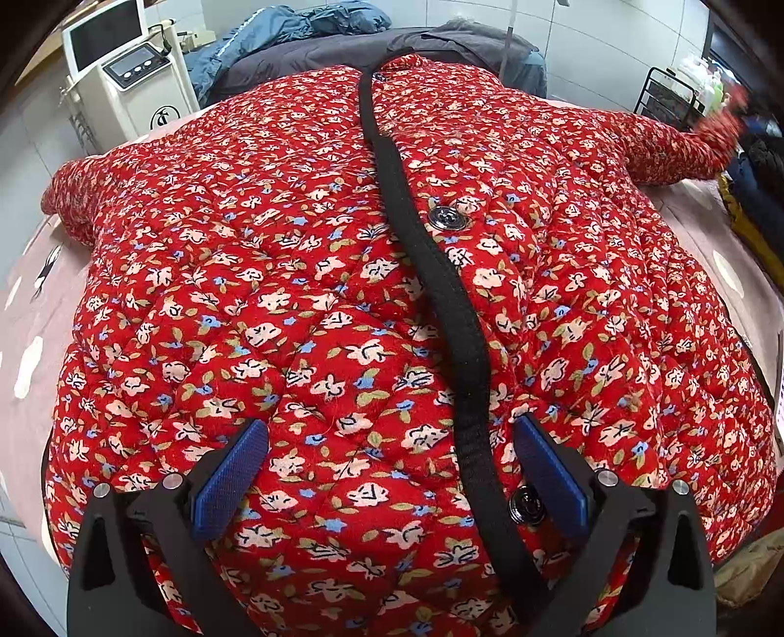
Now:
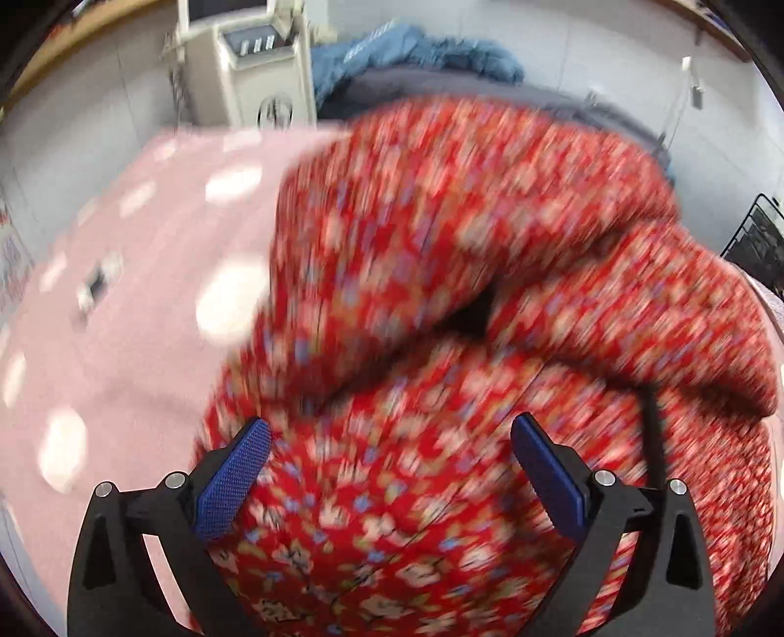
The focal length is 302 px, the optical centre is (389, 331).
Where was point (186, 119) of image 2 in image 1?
[90, 148]
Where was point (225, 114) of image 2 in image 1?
[122, 133]
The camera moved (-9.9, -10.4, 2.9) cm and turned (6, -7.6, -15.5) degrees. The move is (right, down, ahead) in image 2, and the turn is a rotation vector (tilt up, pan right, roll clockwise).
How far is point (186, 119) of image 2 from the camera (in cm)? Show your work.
Match in image 1: (90, 148)
Lens distortion: too large to triangulate
Depth ≈ 63.4 cm
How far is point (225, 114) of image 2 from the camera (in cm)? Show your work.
Match in image 1: (122, 133)
Lens distortion: too large to triangulate
Depth ≈ 60.4 cm
